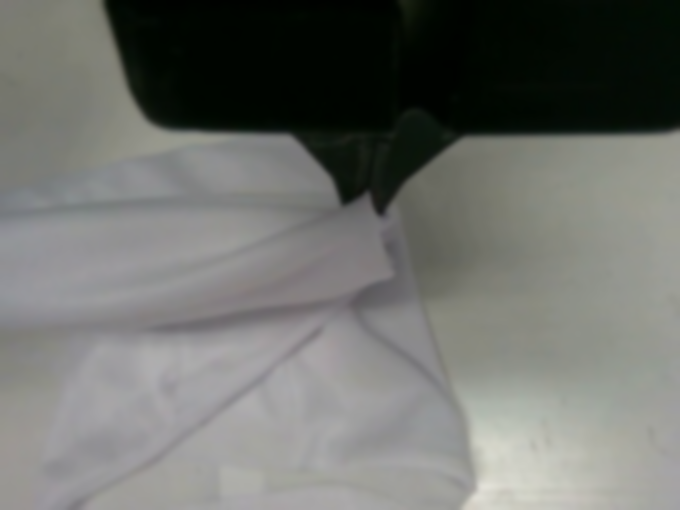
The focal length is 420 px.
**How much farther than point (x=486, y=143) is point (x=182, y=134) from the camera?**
Approximately 62 millimeters.

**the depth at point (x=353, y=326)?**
Approximately 227 millimeters.

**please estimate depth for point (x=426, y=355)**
Approximately 215 millimeters.

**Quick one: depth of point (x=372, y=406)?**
Approximately 211 millimeters.

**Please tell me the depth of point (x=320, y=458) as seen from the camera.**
Approximately 208 millimeters.

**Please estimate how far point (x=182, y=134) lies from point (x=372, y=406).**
Approximately 238 millimeters.

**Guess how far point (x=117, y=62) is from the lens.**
Approximately 365 millimeters.

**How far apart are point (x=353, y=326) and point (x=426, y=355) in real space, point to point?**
Approximately 42 millimeters.

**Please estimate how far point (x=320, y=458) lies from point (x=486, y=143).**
Approximately 199 millimeters.

